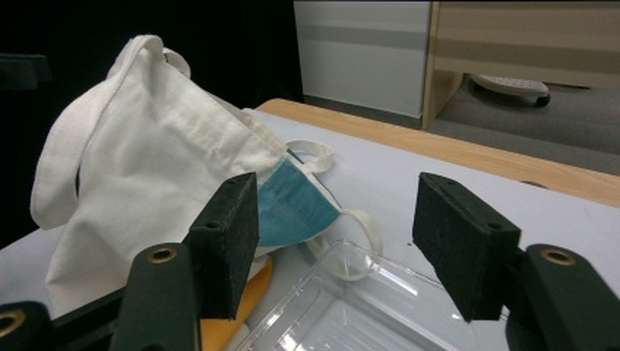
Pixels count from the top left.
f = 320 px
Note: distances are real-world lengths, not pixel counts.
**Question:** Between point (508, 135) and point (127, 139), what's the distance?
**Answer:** Roughly 1.69 meters.

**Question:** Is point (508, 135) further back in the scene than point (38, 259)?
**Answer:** Yes.

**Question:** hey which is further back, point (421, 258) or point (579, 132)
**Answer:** The farther one is point (579, 132).

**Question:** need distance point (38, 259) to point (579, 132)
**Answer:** Somewhere around 1.92 meters.

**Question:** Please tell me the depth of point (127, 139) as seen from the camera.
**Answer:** Estimated at 0.21 meters.

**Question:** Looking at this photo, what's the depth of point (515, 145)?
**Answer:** That's 1.43 meters.

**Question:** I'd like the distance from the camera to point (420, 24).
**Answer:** Approximately 1.34 meters.

